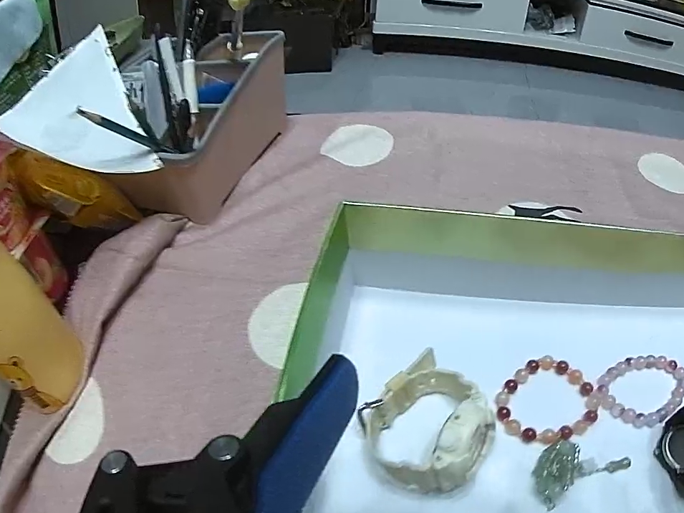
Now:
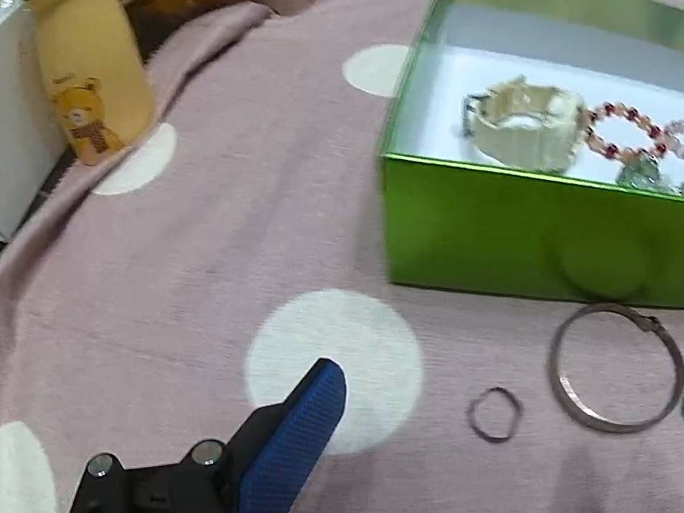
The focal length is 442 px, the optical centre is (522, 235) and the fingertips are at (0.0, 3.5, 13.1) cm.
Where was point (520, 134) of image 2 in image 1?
[409, 471]
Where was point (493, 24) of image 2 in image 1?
[401, 265]
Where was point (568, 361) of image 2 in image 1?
out of view
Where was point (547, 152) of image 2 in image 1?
[444, 480]
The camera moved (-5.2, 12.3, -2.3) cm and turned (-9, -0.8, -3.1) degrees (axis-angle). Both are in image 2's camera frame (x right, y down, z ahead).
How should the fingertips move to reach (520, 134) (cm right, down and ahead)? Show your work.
Same point in image 1: (409, 471)
Lens distortion: too large to triangulate
Depth by eye ≈ 21.1 cm
Right of the camera = (x - centre x) * depth / focal length = (520 - 522) * 21.1 / 442 = -0.1 cm
Down from the camera = (y - centre y) * depth / focal length = (134 - 235) * 21.1 / 442 = -4.8 cm
Offset = (right, down, depth) - fingertips = (-0.1, -4.8, 21.1) - (0.0, 3.5, 13.1) = (-0.1, -8.3, 8.0) cm
Between the fingers? no
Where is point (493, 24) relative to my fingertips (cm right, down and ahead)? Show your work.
Same point in image 1: (401, 265)
Lens distortion: too large to triangulate
Depth by eye ≈ 28.8 cm
Right of the camera ≈ -2.0 cm
Down from the camera ≈ -15.0 cm
Offset = (right, down, depth) - fingertips = (-2.0, -15.0, 28.8) - (0.0, 3.5, 13.1) = (-2.0, -18.5, 15.7) cm
Between the fingers? no
